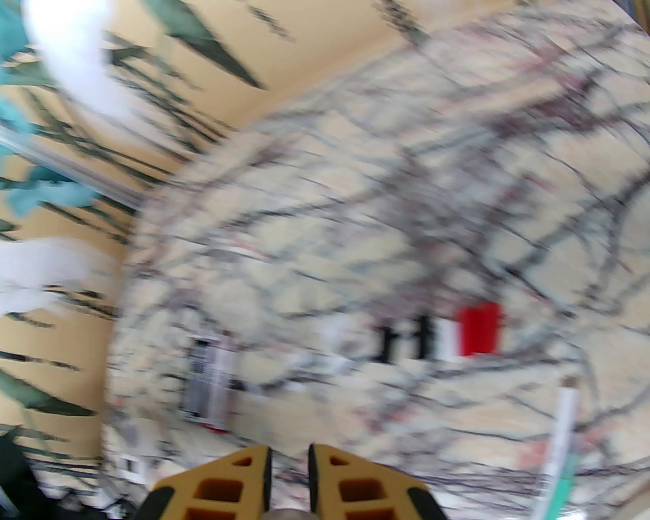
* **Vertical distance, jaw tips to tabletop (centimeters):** 19.3
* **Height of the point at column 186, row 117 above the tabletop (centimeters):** 7.7
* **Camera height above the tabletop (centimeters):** 27.3
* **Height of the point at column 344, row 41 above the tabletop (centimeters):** 3.1
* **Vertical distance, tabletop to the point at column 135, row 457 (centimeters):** 2.4
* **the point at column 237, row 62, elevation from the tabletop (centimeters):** 10.1
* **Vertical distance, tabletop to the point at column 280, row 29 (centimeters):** 10.5
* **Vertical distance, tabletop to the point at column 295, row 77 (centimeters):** 1.7
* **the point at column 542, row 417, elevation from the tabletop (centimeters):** 0.0
